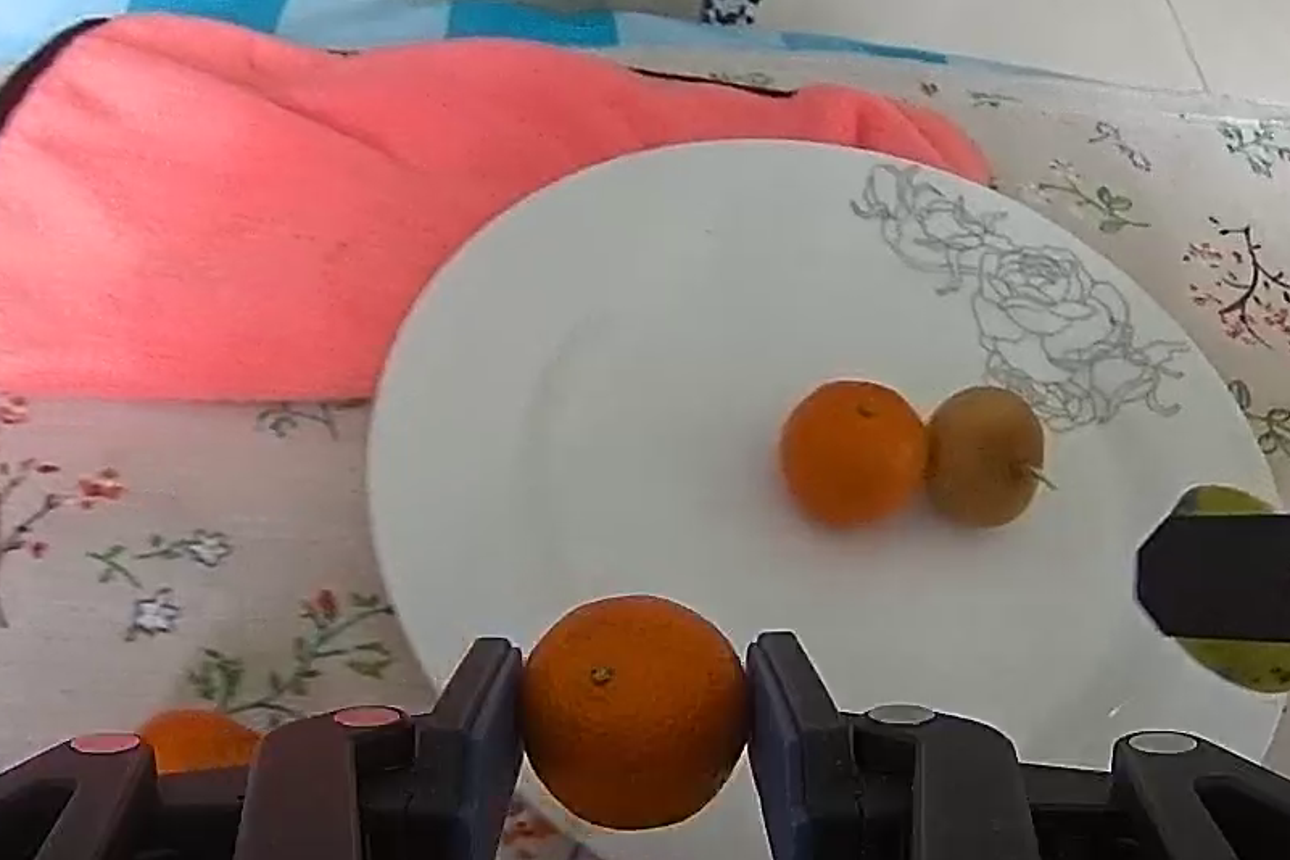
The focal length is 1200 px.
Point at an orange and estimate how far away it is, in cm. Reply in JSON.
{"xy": [636, 714], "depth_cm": 14.0}
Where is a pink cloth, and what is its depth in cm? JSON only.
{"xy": [258, 231], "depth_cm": 26.2}
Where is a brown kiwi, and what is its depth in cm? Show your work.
Location: (986, 456)
Opposite edges: (983, 529), (988, 387)
Size in pixels = √((988 − 983)² + (529 − 387)²) = 142 px
Actual size ≈ 3.0 cm
Depth = focal length × actual size ÷ size in pixels = 1200 × 3.0 ÷ 142 = 25.4 cm
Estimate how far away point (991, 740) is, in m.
0.102
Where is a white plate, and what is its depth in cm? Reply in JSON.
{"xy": [612, 311], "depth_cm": 27.8}
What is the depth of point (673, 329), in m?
0.280
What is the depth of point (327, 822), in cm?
8.6
